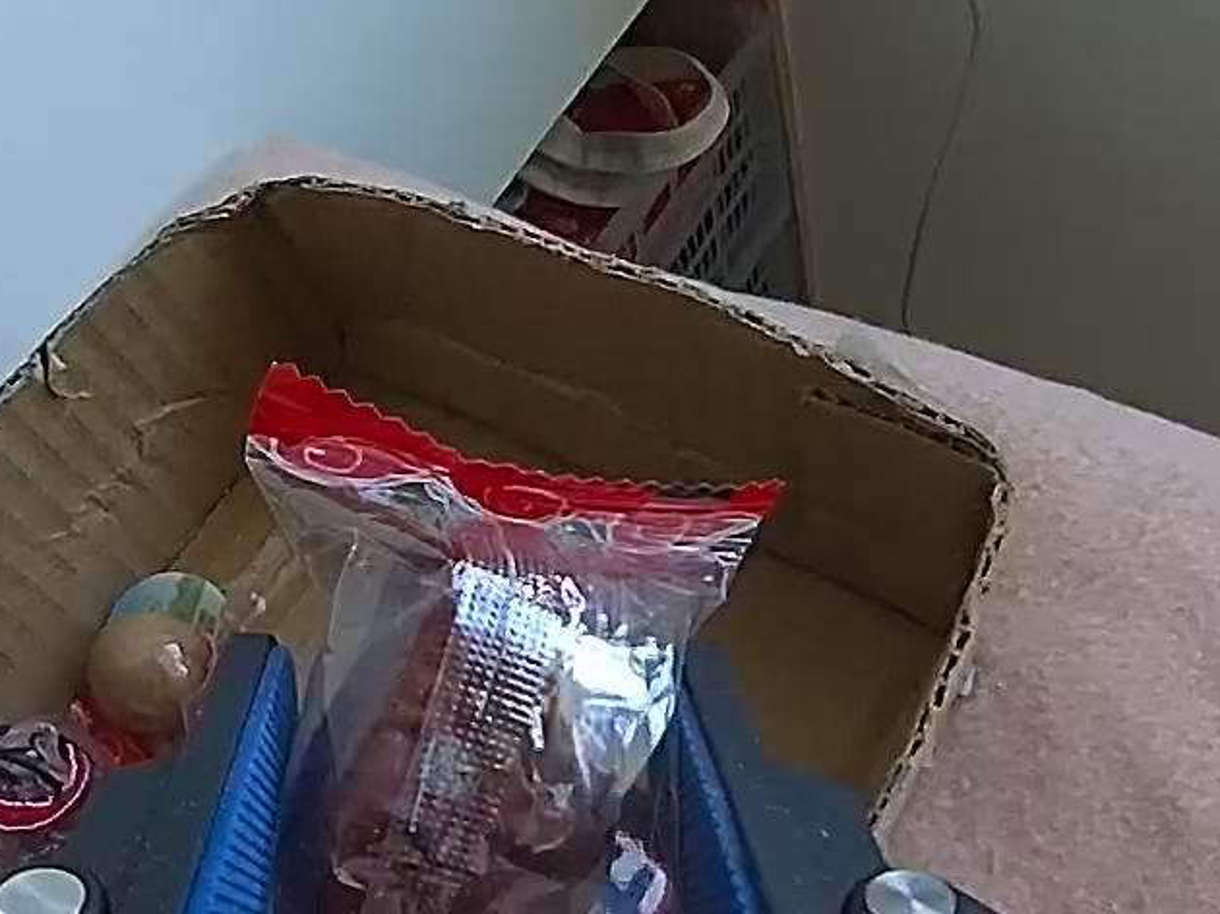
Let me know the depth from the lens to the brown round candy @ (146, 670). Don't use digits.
twenty-two centimetres
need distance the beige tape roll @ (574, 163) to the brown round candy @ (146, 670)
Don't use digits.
forty-nine centimetres
